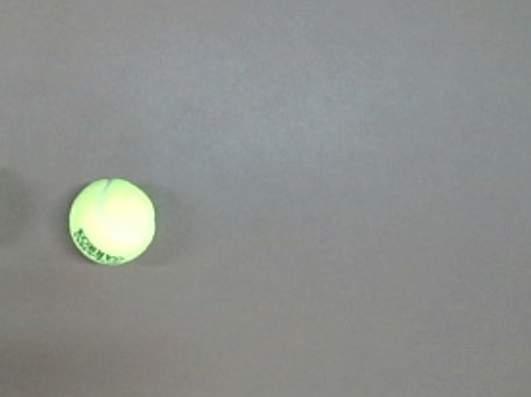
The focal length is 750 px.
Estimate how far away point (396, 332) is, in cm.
63.4
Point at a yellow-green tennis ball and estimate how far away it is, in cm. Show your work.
Pixel: (111, 212)
Edges: (111, 180), (111, 264)
Size in the image = 264 - 180 = 84 px
Real size ≈ 6.5 cm
Distance from the camera = focal length * real size / size in the image = 750 * 6.5 / 84 = 58.0 cm
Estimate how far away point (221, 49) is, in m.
0.618
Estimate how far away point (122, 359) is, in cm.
62.8
